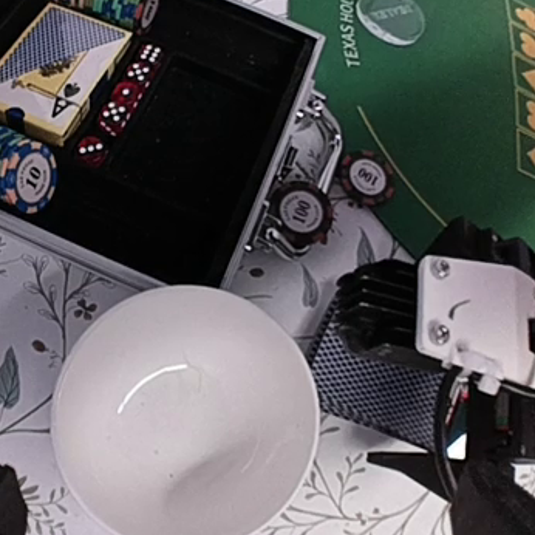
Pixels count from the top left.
In this wrist camera shot, should the white bowl seen at <187, 413> be moved to the right or to the left to line up with the gripper?
A. right
B. left
=> A
Quick check: if the gripper pushes 7 cm straight ahead, do the fingertips go beyond the white bowl seen at <187, 413>?
A. Yes
B. No
=> B
